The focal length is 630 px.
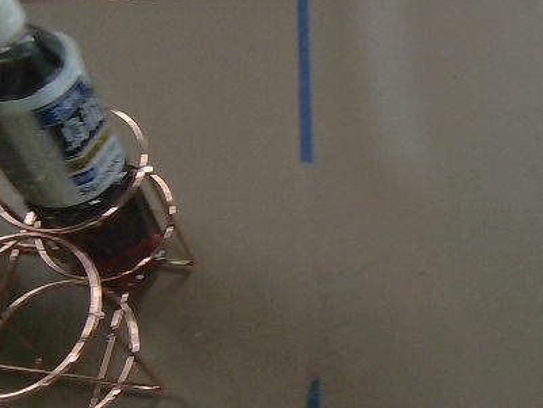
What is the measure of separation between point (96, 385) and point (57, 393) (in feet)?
0.08

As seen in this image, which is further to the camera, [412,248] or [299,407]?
[412,248]

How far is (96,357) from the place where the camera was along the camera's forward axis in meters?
0.41

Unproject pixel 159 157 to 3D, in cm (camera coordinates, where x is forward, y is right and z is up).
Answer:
(49.6, -8.6, 3.5)

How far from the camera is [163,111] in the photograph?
52.1 cm

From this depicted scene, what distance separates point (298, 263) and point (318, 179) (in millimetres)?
71

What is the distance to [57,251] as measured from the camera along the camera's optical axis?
16.11 inches

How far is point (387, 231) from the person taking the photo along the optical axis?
1.434ft

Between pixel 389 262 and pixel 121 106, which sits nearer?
pixel 389 262

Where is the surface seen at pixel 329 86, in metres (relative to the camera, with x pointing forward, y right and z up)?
(0.515, 0.048, 0.095)

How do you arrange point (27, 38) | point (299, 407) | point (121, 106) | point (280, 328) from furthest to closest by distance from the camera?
point (121, 106)
point (280, 328)
point (299, 407)
point (27, 38)

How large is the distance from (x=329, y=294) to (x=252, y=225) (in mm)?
78

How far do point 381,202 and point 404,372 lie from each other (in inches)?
4.94

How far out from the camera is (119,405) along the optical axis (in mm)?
394

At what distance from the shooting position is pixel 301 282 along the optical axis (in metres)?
0.42

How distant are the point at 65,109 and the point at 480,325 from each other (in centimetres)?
27.4

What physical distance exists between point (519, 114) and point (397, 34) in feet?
0.42

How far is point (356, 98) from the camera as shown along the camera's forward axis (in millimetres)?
505

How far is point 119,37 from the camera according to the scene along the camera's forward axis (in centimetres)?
57.3

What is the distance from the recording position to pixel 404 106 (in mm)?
495

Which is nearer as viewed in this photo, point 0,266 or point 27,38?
point 27,38

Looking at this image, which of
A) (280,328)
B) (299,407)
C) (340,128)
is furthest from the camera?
(340,128)

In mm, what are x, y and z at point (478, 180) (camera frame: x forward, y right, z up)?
(450, 150, 17)
